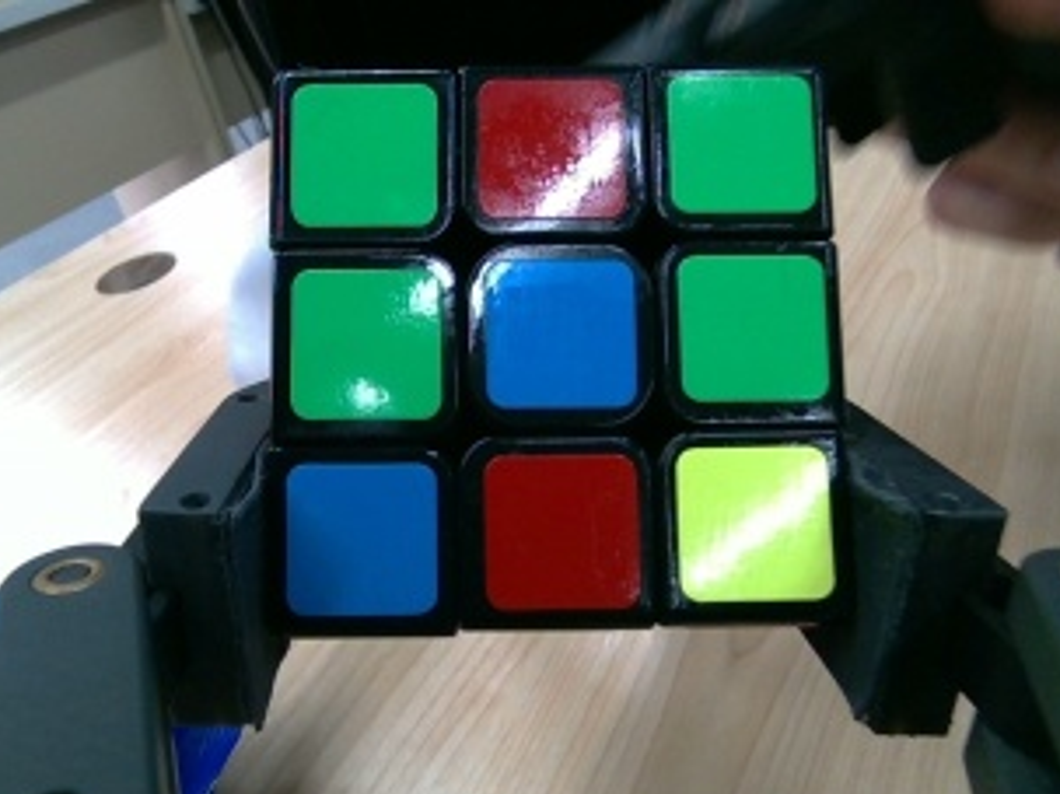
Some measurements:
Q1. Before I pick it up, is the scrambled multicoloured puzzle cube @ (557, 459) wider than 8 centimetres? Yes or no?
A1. No.

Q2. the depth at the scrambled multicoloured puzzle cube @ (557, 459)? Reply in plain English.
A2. Roughly 7.7 centimetres from the viewpoint.

